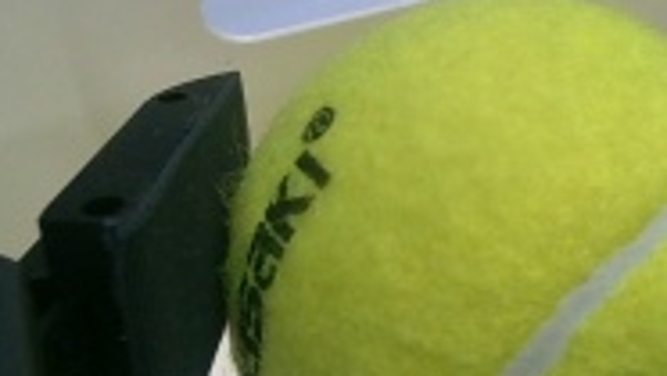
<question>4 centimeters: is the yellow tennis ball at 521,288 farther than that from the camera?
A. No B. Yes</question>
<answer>B</answer>
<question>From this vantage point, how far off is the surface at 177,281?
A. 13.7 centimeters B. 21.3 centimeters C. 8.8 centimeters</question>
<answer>C</answer>
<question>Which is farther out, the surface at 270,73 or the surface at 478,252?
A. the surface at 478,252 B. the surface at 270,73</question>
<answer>B</answer>
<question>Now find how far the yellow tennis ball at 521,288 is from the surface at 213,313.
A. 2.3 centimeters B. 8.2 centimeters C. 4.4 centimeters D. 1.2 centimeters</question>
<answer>C</answer>
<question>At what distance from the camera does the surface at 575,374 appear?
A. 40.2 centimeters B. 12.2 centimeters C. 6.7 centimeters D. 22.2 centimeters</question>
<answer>C</answer>
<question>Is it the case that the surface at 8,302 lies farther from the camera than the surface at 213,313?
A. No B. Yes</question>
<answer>A</answer>
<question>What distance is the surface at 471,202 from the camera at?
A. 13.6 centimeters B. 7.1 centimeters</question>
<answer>B</answer>
